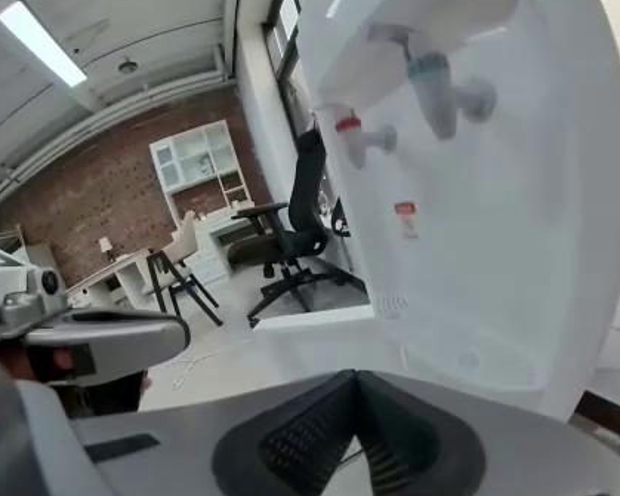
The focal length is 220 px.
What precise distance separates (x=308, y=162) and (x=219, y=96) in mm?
2388

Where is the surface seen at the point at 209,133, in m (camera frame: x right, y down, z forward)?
(-1.354, -1.463, 2.735)

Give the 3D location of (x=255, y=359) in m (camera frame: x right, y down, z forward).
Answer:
(-0.287, 0.544, 1.054)

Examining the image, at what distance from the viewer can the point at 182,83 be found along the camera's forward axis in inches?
92.81

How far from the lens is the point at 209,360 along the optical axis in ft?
3.820

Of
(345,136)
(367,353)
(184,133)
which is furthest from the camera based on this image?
(184,133)

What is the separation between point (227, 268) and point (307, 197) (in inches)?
71.43

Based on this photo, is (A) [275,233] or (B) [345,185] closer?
(B) [345,185]

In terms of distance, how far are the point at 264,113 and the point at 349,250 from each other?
5.702 ft

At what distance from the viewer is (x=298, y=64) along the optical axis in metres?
1.755

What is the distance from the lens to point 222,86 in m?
2.742

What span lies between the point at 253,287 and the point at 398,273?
190.6 cm

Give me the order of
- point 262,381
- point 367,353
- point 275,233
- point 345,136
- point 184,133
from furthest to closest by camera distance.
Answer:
point 184,133 → point 275,233 → point 262,381 → point 367,353 → point 345,136

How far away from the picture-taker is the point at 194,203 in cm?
295.0

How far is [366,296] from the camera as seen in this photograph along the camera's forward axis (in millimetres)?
1218

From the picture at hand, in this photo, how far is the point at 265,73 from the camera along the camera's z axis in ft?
6.545

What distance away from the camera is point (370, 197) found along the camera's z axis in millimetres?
270

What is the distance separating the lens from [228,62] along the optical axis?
246.7 centimetres

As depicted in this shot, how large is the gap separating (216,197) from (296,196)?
1943 millimetres

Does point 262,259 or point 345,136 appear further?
point 262,259

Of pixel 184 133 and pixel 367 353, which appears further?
pixel 184 133

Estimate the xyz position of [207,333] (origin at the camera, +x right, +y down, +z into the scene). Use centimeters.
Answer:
(-72.7, 58.3, 148.9)

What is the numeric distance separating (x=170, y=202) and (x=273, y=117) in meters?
1.738
